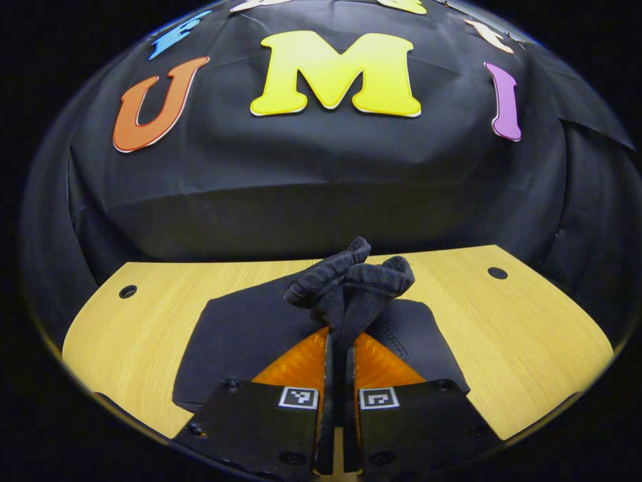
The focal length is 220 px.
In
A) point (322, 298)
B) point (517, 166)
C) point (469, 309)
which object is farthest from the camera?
point (517, 166)

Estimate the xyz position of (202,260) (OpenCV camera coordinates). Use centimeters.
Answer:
(-28.4, 4.9, 45.4)

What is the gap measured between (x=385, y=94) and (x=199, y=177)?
41.3cm

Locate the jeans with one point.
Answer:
(231, 335)

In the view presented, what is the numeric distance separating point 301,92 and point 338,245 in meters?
0.372

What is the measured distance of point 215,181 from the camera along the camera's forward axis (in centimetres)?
37.5

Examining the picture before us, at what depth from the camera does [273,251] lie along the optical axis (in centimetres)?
45.6

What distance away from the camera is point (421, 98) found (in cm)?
32.0

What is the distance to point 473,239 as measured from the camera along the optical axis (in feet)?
1.582

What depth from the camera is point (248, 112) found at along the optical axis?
0.325 m

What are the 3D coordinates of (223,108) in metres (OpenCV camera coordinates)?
(-0.203, -0.294, 0.315)

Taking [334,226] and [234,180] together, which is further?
[334,226]

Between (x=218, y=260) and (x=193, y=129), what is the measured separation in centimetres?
33.4

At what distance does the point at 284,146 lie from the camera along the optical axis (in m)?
0.358

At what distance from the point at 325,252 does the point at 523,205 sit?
0.646m

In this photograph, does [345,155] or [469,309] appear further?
[345,155]

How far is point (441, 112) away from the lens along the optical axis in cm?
32.4

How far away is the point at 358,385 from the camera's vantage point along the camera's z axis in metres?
0.070
